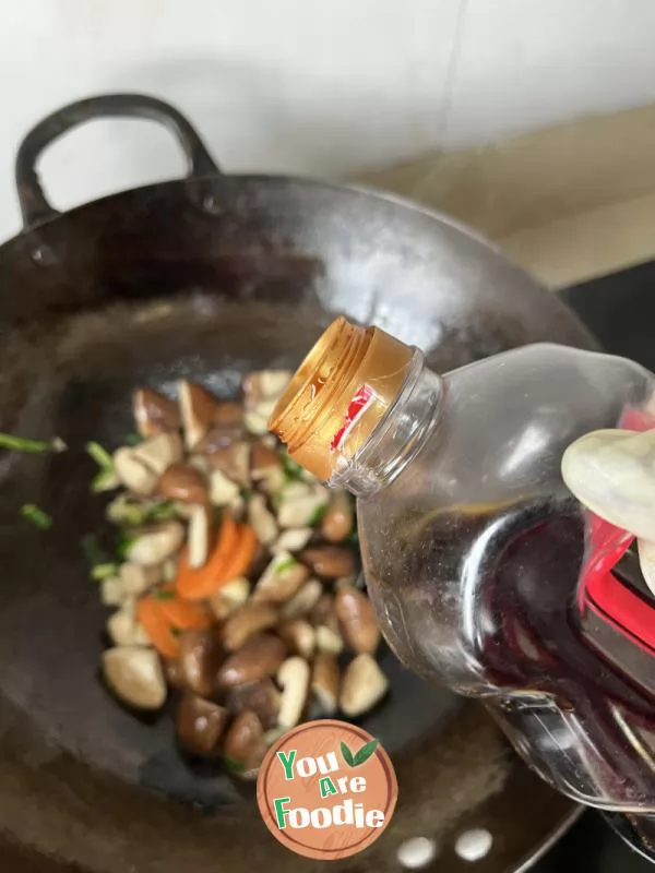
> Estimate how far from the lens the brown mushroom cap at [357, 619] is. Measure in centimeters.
56.1 cm
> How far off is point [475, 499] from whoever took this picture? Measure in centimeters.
46.1 cm
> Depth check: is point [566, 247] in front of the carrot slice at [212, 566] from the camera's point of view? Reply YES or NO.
NO
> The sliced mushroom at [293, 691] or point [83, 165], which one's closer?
the sliced mushroom at [293, 691]
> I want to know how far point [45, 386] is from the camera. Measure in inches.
23.5 in
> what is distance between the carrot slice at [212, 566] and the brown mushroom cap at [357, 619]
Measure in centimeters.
6.9 cm
